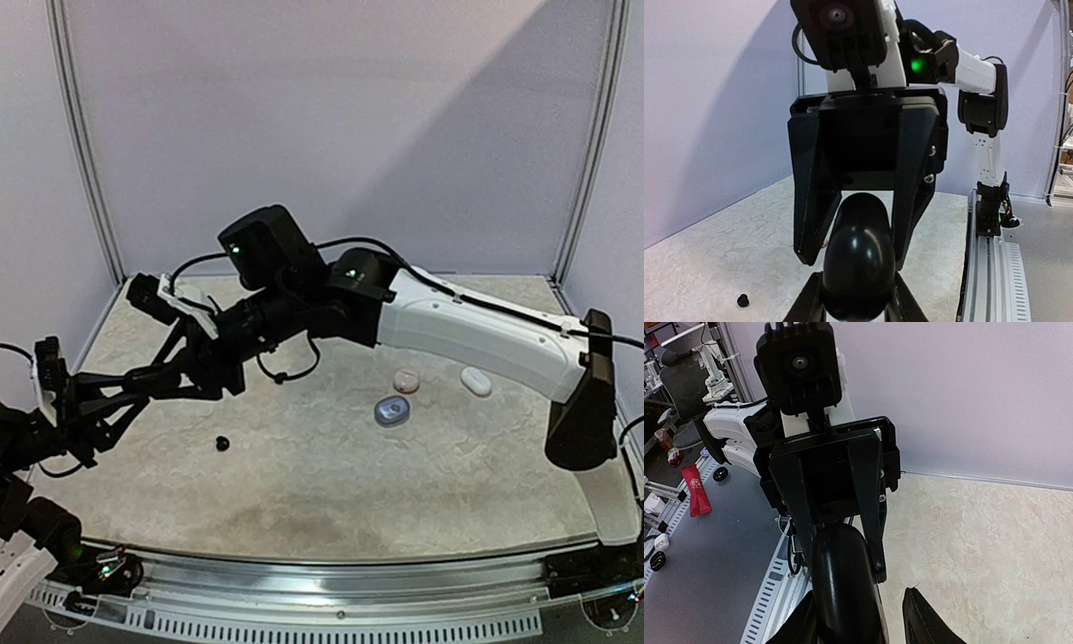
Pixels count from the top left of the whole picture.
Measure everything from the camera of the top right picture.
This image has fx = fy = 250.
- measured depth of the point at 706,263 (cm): 46.1
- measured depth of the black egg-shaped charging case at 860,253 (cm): 7.4
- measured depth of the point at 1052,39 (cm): 59.3
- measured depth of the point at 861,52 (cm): 11.0
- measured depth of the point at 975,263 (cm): 47.9
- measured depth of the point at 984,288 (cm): 40.2
